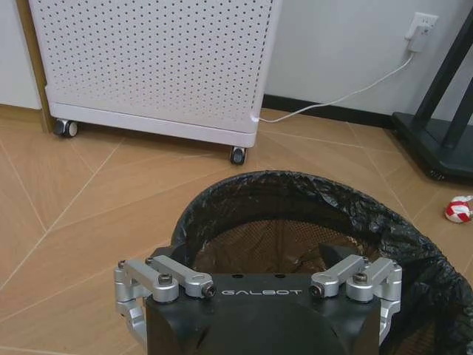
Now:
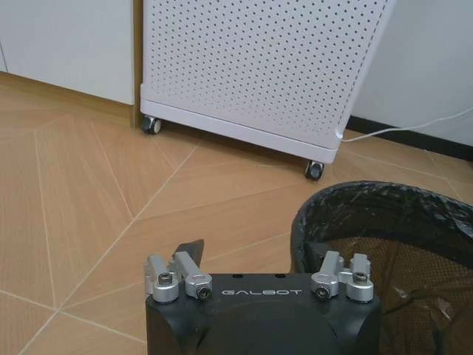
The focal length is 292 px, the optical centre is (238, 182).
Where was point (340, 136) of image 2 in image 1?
[256, 120]
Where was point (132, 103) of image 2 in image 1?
[39, 107]
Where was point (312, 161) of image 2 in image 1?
[234, 147]
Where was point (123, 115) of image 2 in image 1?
[33, 121]
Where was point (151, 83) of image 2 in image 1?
[56, 85]
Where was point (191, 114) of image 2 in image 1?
[105, 113]
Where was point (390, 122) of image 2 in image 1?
[311, 99]
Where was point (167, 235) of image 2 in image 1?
[84, 242]
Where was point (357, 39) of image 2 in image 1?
[254, 25]
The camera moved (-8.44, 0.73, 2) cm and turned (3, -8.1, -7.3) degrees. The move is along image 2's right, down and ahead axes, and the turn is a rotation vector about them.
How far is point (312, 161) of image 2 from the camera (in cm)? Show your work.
Same point in image 1: (234, 147)
Lens distortion: small
Without the rotation = (234, 147) rotated by (-3, 8.1, 7.3) degrees = (279, 165)
Shift in x = 279 − 312 = -33 px
Pixels from centre = 279 − 238 = 41 px
Depth = (focal length × move right − pixels from centre × move ahead) / shift = (292 × (-8.44) − 41 × 2) / (-33) = (-2464.48 − 82) / (-33) = -2546.48 / (-33) = 77.2 cm
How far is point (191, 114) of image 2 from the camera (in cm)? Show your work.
Same point in image 1: (105, 113)
Lens distortion: small
Without the rotation = (105, 113) rotated by (-3, 8.1, 7.3) degrees = (161, 119)
Shift in x = 161 − 191 = -30 px
Pixels from centre = 161 − 238 = -77 px
Depth = (focal length × move right − pixels from centre × move ahead) / shift = (292 × (-8.44) − (-77) × 2) / (-30) = (-2464.48 − (-154)) / (-30) = -2310.48 / (-30) = 77.0 cm
